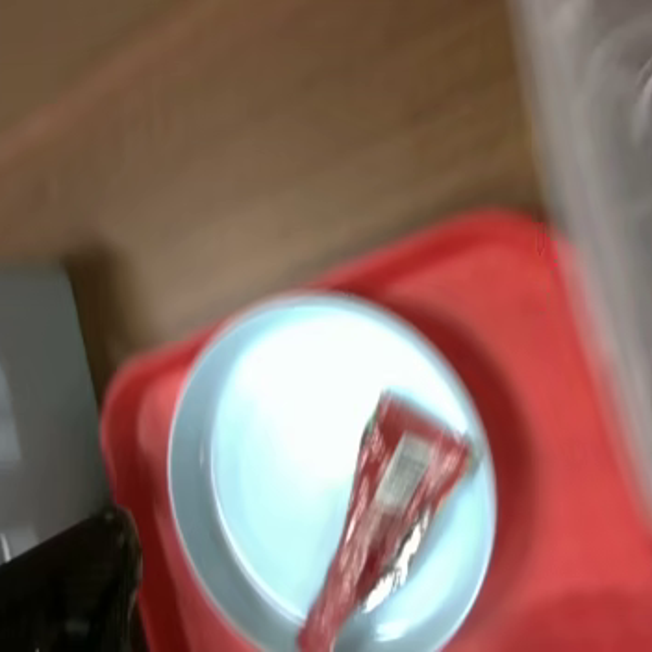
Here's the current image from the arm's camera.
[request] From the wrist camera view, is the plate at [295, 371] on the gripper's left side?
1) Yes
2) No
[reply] 1
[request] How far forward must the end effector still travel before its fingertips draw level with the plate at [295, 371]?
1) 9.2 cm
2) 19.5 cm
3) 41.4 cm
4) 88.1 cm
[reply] 2
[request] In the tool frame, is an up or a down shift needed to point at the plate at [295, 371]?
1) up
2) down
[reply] 2
